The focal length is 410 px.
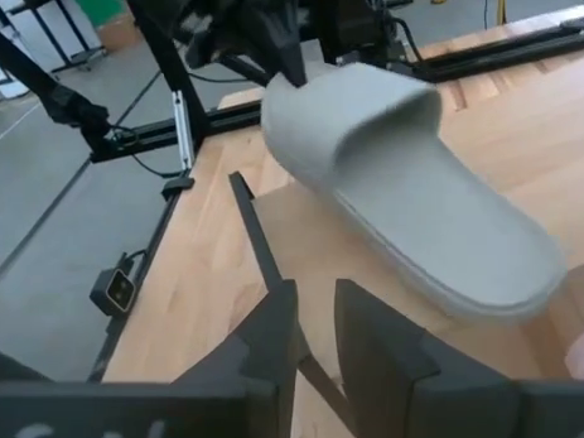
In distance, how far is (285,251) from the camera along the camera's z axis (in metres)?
0.32

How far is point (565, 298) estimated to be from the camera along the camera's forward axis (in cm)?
37.8

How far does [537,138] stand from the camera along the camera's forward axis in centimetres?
33.4

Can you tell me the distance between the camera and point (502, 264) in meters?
0.23

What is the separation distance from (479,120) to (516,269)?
192mm

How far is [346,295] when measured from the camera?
0.310 feet

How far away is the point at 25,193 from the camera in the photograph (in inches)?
117.57

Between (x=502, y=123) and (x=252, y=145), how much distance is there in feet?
1.57

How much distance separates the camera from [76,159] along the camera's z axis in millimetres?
3190

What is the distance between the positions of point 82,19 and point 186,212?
5.61 meters

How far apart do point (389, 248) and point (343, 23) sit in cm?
54.7

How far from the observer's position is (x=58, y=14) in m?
4.88

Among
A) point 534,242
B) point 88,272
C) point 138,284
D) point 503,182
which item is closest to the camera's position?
point 534,242

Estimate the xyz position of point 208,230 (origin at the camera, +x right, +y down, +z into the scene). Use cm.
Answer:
(-12.6, 1.7, 61.2)

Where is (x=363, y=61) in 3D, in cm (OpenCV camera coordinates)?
(12.8, -28.2, 73.4)

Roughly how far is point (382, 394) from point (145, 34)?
0.78m

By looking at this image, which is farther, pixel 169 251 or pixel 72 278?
pixel 72 278

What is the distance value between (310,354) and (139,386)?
0.670 ft

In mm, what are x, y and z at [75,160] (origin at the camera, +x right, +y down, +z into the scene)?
(-1720, -459, 3178)

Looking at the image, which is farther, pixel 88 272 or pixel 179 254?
pixel 88 272

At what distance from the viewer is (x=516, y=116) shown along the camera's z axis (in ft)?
1.19

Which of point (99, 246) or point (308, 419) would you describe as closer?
point (308, 419)

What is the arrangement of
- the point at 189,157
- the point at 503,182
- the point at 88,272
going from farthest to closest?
the point at 88,272 → the point at 189,157 → the point at 503,182
